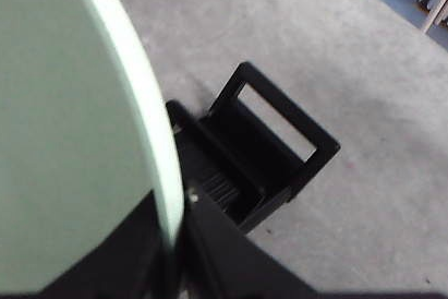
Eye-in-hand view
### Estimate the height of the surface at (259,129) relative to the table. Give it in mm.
37 mm

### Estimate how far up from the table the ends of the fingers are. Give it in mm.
232 mm

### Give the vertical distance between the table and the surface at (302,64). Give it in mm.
0 mm

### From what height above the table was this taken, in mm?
330 mm

